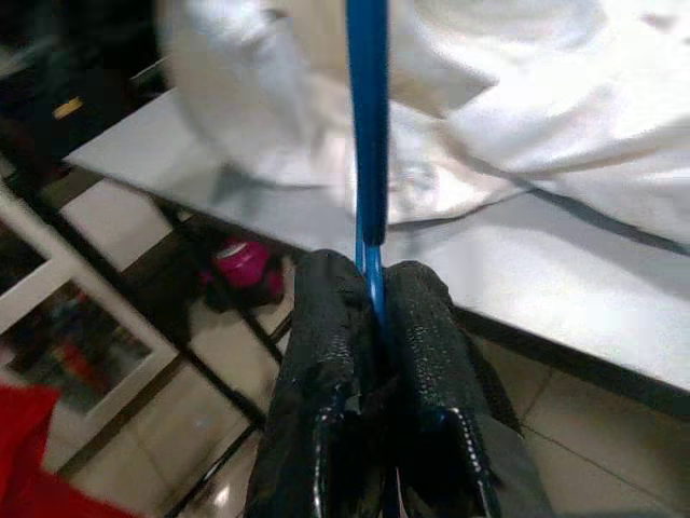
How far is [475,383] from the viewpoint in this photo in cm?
6.2

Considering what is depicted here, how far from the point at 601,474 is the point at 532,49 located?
0.73 m

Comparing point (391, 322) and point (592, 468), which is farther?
point (592, 468)

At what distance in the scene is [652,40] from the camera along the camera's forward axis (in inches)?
7.21

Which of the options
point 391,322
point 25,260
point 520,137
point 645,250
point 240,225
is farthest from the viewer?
point 25,260

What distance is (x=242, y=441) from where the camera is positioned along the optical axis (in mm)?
926

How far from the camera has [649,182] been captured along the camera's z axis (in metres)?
0.16

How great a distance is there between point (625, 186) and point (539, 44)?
0.321ft

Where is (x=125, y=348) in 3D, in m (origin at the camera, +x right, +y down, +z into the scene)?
(-0.584, 0.239, 1.119)

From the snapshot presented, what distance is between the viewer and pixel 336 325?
0.224 ft

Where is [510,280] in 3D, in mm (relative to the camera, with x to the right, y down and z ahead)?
(64, 10, 173)

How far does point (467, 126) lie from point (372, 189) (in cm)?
15.6

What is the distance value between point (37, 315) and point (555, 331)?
1125mm

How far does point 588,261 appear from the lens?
165mm

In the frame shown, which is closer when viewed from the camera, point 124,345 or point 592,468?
point 592,468

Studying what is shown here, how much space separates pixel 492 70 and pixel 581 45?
4.2 cm

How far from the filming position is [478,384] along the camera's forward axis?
0.06 metres

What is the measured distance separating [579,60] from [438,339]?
0.19 m

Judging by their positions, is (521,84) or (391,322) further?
(521,84)

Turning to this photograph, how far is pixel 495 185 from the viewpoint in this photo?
7.71 inches

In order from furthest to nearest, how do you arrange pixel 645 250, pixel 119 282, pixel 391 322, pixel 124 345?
pixel 124 345
pixel 119 282
pixel 645 250
pixel 391 322

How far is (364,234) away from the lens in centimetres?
7.6

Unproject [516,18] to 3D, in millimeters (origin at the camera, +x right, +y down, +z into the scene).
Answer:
(90, -128, 232)
